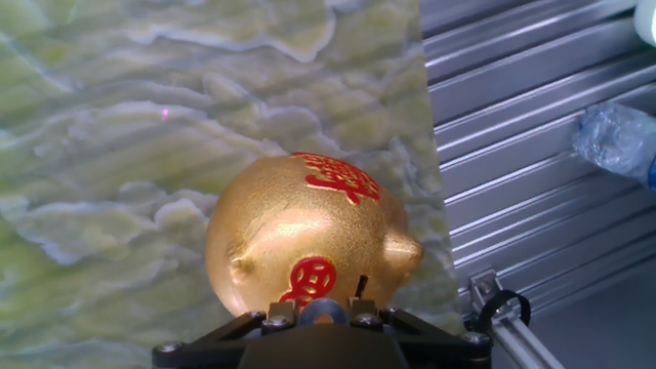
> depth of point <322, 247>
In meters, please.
about 0.283 m
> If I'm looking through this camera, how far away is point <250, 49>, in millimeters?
about 332 mm
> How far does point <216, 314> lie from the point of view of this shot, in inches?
about 16.7 in
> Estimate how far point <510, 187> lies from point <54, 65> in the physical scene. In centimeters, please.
about 40.1 cm
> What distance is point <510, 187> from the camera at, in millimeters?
about 462 mm
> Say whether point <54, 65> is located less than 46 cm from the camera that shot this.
yes
